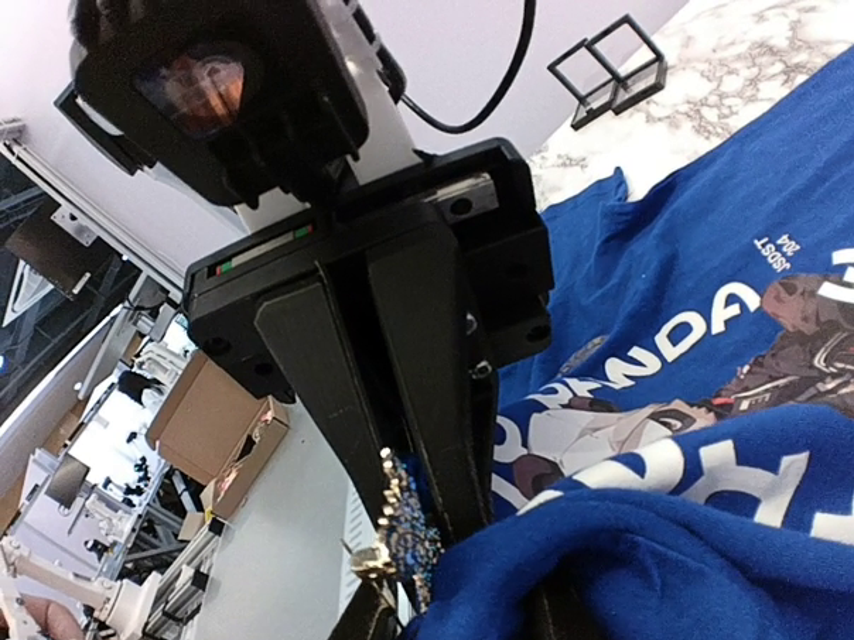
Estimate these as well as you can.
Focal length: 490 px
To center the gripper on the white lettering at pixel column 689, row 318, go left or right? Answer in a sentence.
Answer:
The lateral correction needed for the white lettering at pixel column 689, row 318 is to the right.
